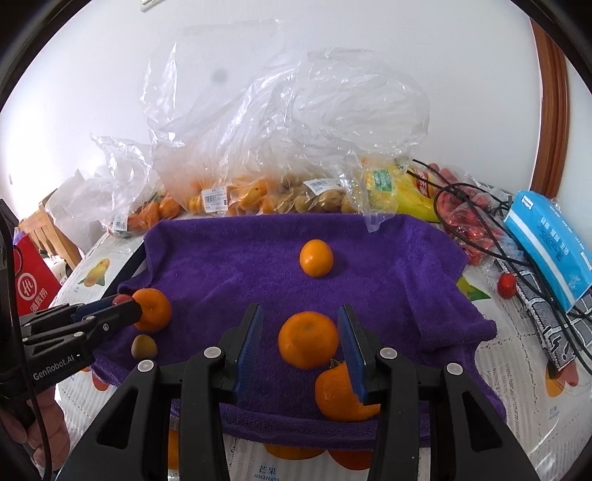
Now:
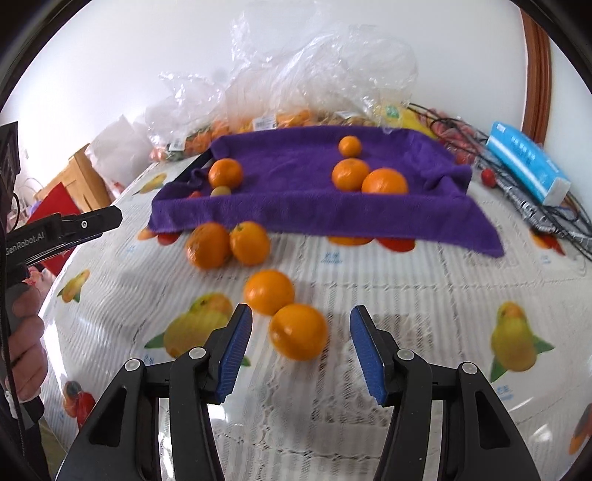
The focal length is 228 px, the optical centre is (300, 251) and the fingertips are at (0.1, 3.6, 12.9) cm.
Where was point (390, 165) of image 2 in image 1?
[373, 289]
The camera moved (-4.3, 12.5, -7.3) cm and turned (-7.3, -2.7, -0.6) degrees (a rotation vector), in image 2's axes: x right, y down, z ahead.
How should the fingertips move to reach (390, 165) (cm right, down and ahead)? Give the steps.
Same point in image 1: (373, 289)
Lens distortion: too large to triangulate
Depth by eye ≈ 27.3 cm
Right of the camera ≈ 12.1 cm
Down from the camera ≈ -11.6 cm
Offset = (right, down, depth) − fingertips = (12.1, -11.6, 27.3) − (0.1, 3.6, 12.9) = (12.0, -15.2, 14.4) cm
Would the fingertips close on that exact spot? no
